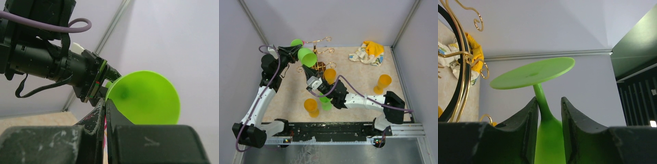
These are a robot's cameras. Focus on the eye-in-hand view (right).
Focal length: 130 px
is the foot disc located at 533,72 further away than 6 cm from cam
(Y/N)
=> Y.
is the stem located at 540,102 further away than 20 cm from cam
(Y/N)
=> N.
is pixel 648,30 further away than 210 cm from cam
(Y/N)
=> N.
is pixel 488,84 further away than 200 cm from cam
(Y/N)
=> N.
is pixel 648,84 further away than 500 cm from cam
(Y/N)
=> N.
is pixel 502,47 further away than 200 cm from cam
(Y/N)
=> N.
